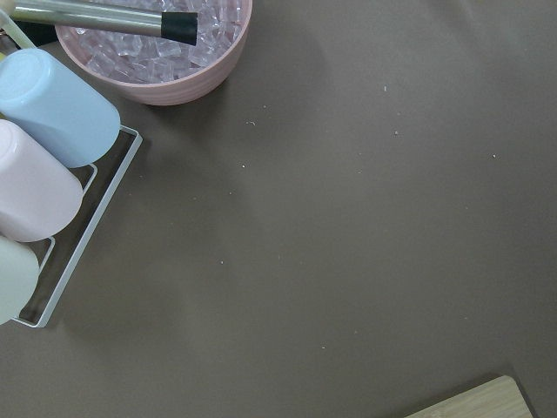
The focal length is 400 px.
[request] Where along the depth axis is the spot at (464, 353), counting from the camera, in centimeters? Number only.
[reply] 39.7
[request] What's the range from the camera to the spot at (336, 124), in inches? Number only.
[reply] 18.5
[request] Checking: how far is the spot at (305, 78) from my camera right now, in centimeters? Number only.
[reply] 48.9
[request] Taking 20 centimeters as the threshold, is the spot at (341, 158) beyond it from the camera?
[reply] yep
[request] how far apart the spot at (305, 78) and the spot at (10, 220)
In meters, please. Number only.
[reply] 0.342
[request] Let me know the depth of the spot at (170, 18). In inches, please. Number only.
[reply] 14.9
